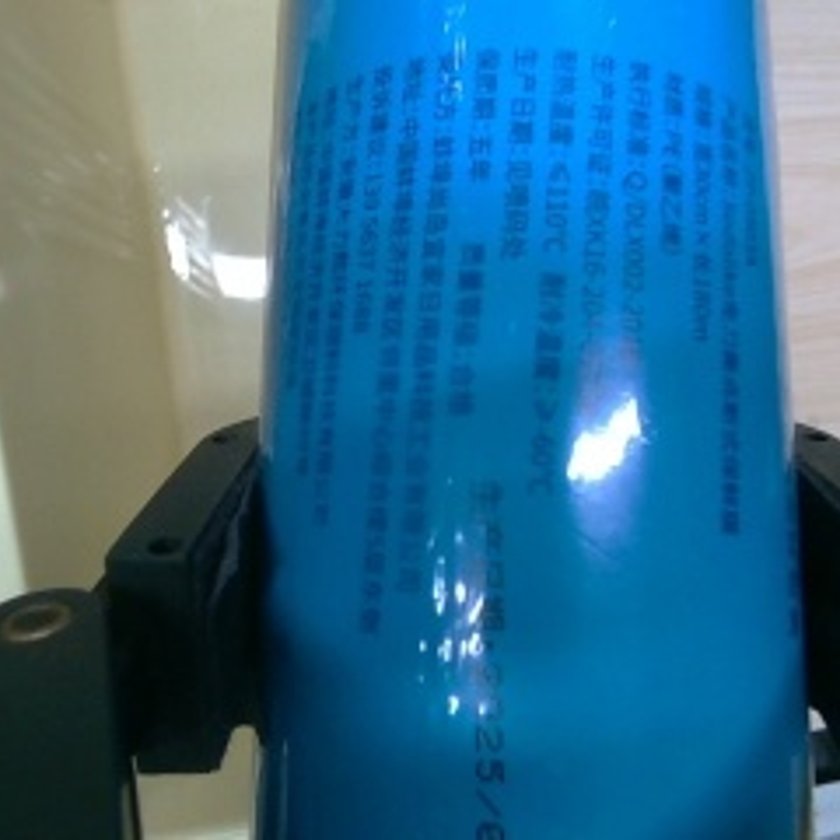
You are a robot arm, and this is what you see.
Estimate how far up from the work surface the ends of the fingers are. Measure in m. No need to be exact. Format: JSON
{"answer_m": 0.21}
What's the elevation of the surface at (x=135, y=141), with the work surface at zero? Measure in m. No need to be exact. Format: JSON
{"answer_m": 0.00}
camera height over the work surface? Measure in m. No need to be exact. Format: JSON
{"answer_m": 0.32}
